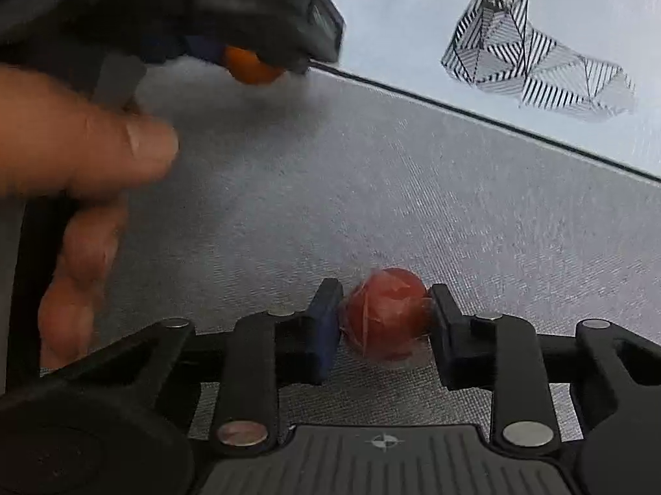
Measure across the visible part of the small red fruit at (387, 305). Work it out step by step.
True size ≈ 2.7 cm
Edge pixels: (386, 361), (389, 268)
Apparent size = sqrt((389 - 386)^2 + (361 - 268)^2) = 93 px
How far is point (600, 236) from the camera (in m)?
0.21
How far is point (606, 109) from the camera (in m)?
0.27
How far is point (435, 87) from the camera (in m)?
0.28
